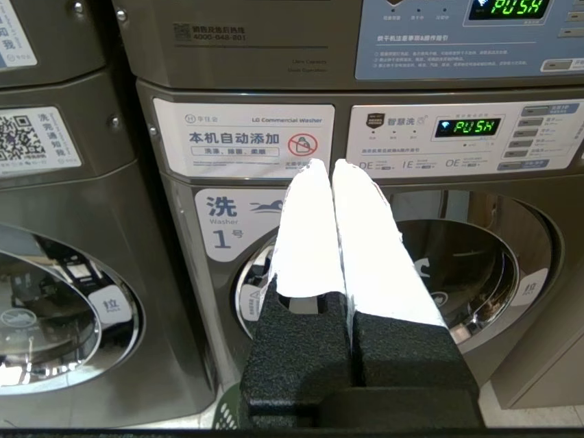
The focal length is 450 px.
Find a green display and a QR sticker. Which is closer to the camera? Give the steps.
Green display: at (497, 5), depth: about 39.8 cm
QR sticker: at (22, 137), depth: about 50.1 cm
Compare the depths: 39.8 < 50.1
Closer to the camera: green display
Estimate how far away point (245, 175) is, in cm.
53.9
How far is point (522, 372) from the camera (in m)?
1.11
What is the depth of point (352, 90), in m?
0.46
